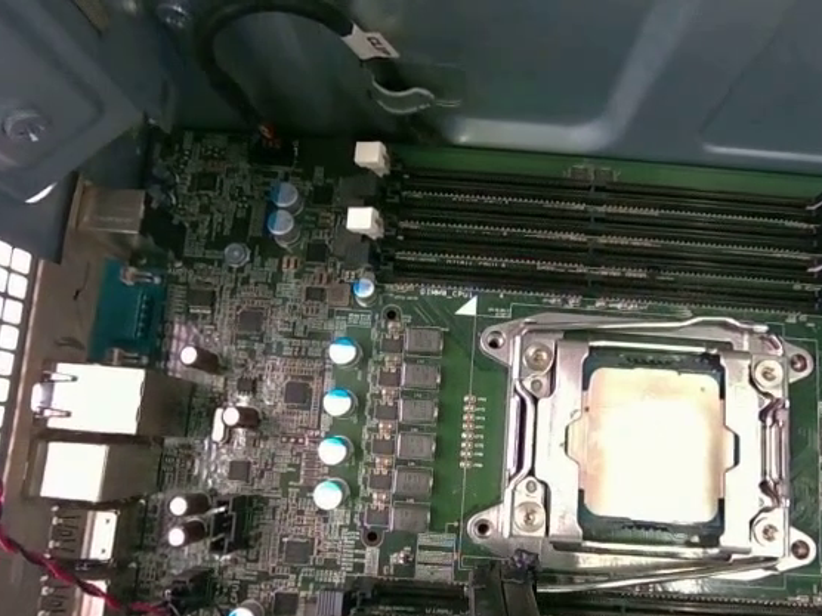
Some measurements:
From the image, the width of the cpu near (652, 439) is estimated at 4.7 cm.
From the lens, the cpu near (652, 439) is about 17.0 cm away.
